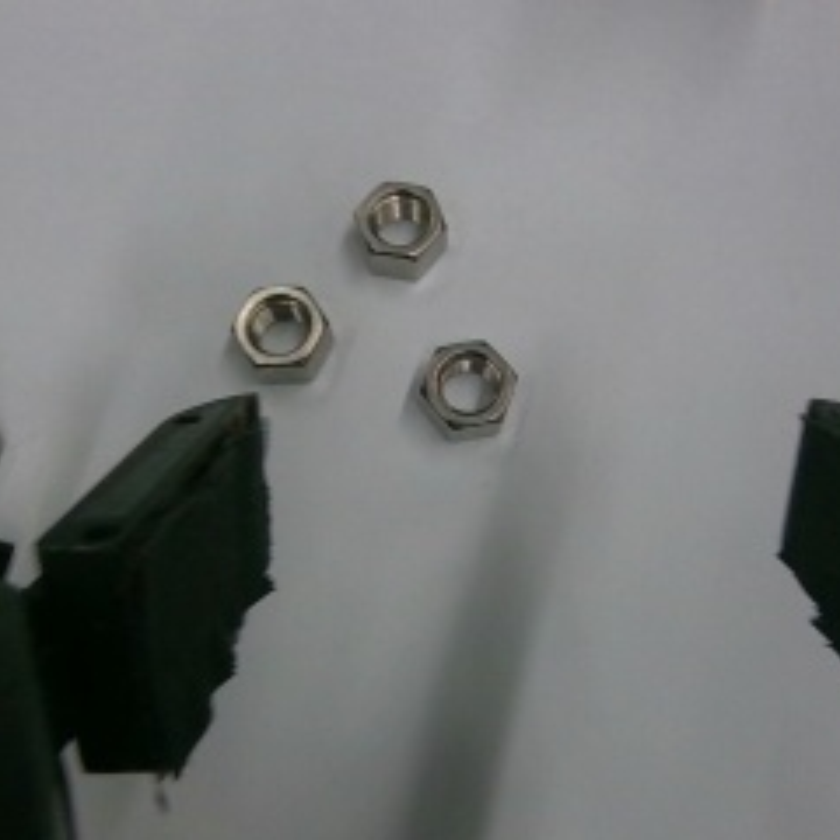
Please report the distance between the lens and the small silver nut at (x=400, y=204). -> 7.6 inches
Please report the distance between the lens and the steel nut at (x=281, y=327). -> 7.5 inches
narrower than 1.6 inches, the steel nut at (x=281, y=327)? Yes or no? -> yes
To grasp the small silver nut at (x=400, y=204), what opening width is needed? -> 0.9 inches
